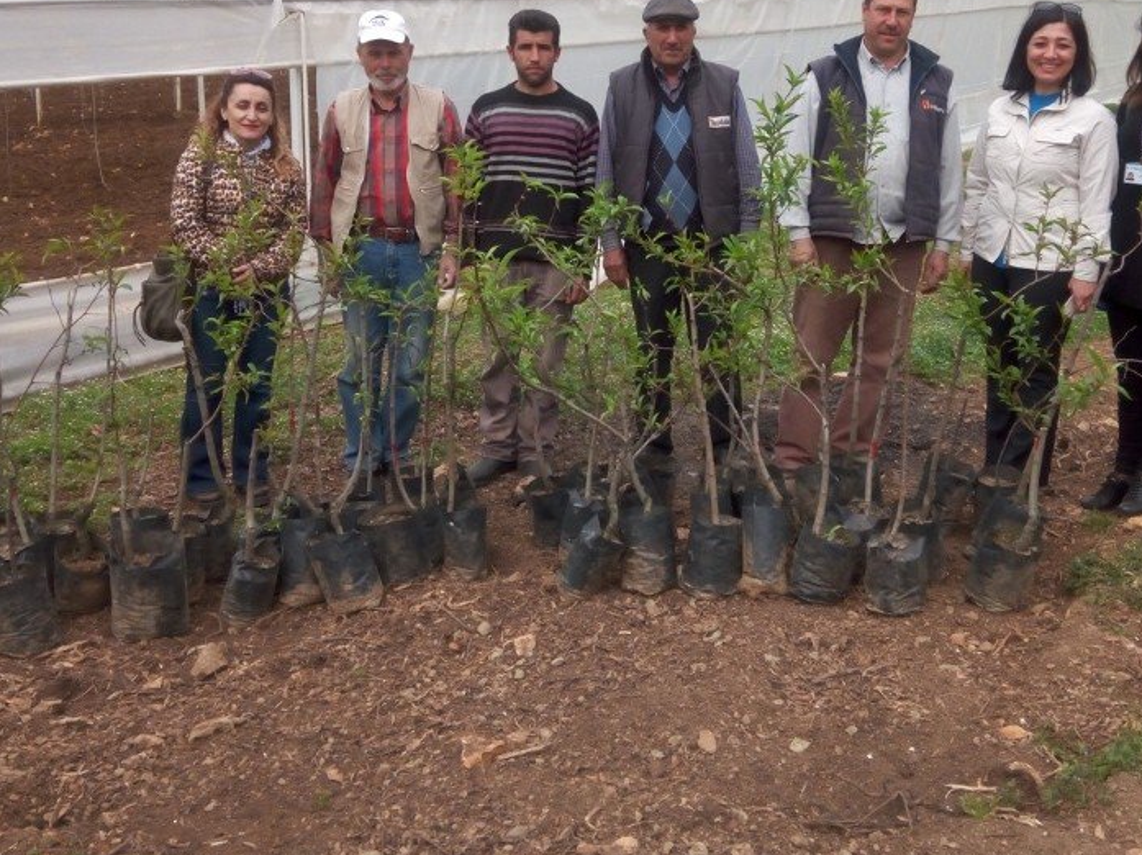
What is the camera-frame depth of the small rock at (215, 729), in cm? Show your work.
Opposite edges: (186, 738), (246, 718)
Physical span parallel to the image plane ~ 15.7 cm
Apparent span = sqrt((246 - 186)**2 + (738 - 718)**2) = 63 px
Focal length ~ 1310 px
Depth = focal length * physical span / apparent span = 1310 * 15.7 / 63 = 326.5 cm
